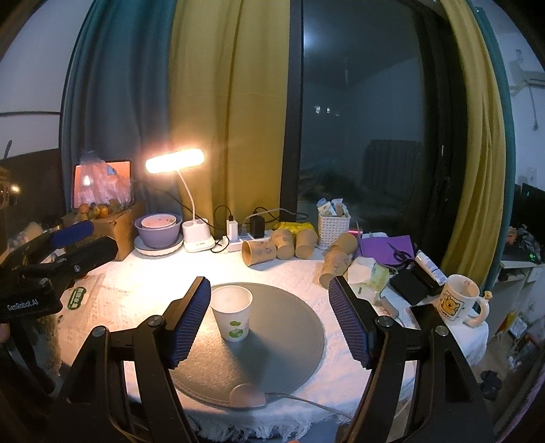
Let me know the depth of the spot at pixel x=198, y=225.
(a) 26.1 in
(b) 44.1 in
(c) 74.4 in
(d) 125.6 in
a
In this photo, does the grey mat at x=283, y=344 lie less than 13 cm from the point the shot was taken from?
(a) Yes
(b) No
b
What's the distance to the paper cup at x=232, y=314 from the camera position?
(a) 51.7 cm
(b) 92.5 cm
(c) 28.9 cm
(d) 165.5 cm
c
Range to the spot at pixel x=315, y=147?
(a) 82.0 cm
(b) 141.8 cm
a
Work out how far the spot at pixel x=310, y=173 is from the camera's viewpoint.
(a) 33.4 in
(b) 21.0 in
a
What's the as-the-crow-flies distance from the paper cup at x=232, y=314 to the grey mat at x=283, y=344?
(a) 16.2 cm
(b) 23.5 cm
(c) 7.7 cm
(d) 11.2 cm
d
